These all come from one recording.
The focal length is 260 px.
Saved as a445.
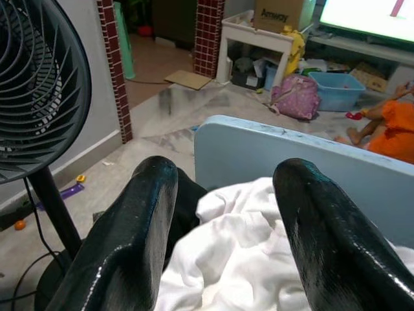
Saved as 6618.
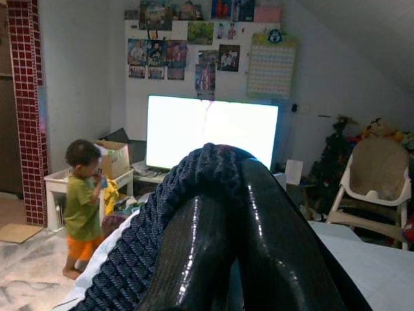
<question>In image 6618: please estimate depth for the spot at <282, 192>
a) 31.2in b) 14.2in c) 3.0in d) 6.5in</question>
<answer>c</answer>
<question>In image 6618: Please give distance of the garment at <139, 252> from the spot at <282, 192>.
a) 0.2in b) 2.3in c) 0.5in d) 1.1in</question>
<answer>b</answer>
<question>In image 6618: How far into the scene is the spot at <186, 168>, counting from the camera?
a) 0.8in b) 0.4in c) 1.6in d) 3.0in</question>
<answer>d</answer>
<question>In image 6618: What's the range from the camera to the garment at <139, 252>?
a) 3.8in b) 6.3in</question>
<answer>a</answer>
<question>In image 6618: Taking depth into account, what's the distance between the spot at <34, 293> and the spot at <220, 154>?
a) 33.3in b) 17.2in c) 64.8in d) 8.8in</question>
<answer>c</answer>
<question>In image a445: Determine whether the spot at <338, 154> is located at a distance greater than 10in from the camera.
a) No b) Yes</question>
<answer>b</answer>
